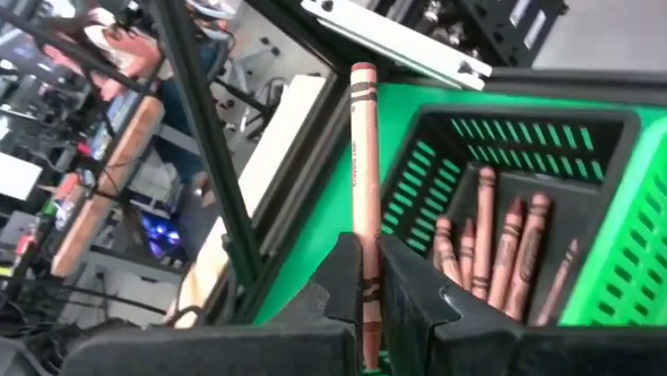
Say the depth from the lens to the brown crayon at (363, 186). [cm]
10.2 cm
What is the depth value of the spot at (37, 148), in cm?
114.1 cm
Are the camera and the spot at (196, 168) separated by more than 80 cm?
yep
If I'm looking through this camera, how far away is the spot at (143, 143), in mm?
1262 mm
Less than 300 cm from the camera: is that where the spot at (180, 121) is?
yep
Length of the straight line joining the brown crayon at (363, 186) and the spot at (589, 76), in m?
0.188 m
